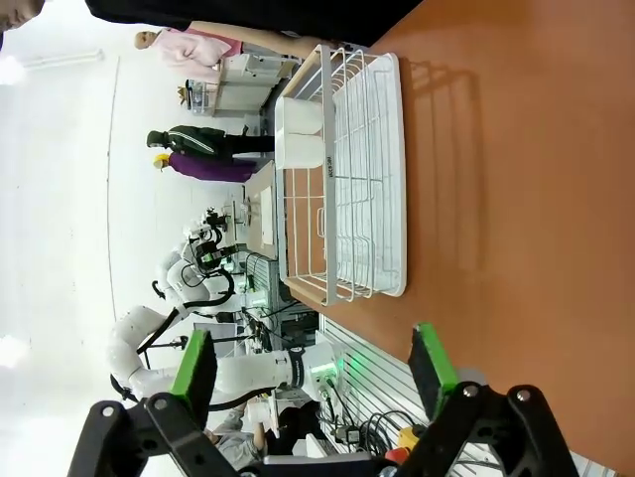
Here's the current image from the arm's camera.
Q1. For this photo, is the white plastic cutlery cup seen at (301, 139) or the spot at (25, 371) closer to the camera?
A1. The white plastic cutlery cup seen at (301, 139)

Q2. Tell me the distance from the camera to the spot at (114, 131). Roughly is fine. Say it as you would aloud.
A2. Three hundred twenty-six centimetres

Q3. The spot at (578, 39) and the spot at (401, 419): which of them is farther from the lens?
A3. The spot at (401, 419)

